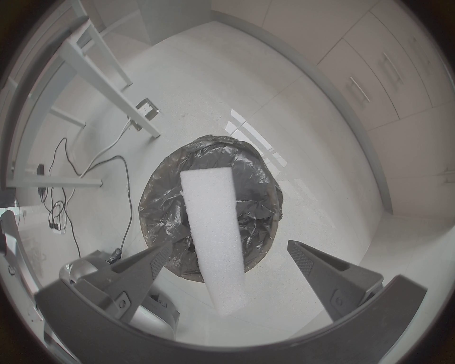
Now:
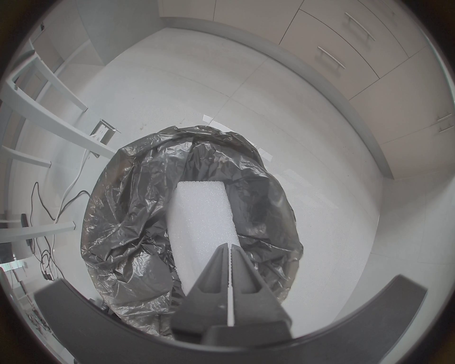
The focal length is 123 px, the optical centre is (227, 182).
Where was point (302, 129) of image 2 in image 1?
[318, 146]
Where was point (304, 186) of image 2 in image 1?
[307, 195]
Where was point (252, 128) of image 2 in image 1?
[275, 136]
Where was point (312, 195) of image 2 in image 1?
[312, 205]
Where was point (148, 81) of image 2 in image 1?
[193, 73]
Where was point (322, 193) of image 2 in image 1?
[321, 205]
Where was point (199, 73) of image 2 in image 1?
[240, 77]
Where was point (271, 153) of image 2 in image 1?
[286, 161]
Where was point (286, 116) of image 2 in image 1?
[307, 132]
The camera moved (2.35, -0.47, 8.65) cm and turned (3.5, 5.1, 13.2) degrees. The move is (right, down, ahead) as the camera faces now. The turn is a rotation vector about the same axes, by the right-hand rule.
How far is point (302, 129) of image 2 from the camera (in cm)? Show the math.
In image 1: (318, 146)
Lens distortion: too large to triangulate
Estimated depth ≈ 43.3 cm
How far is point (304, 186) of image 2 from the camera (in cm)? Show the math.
In image 1: (307, 195)
Lens distortion: too large to triangulate
Estimated depth ≈ 39.9 cm
